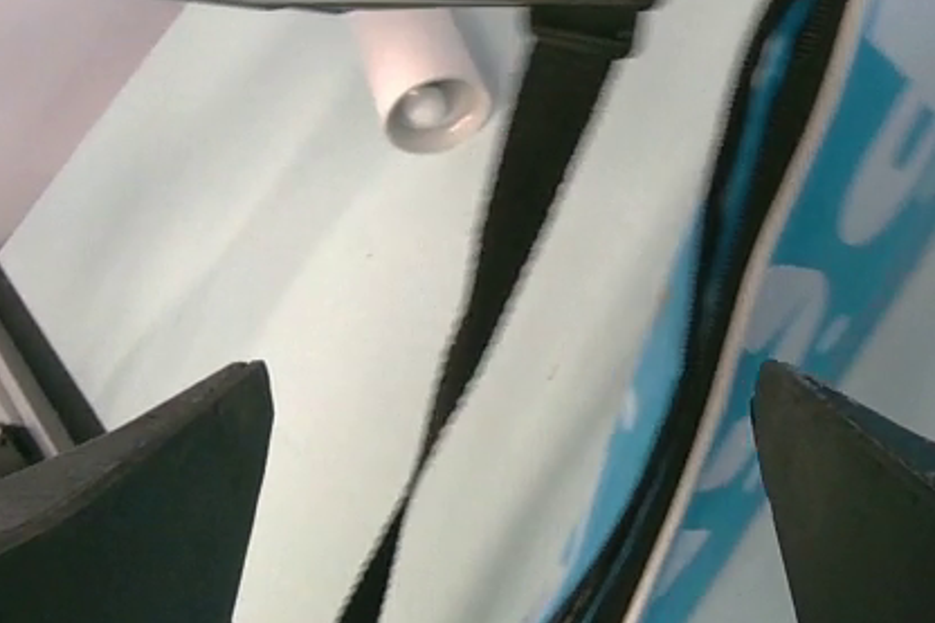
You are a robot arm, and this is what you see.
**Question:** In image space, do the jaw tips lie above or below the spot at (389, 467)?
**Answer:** above

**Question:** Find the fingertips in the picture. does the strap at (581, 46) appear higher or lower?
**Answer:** higher

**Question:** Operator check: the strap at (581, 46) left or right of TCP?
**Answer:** right

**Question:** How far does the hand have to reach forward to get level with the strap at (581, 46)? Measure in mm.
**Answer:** 62 millimetres

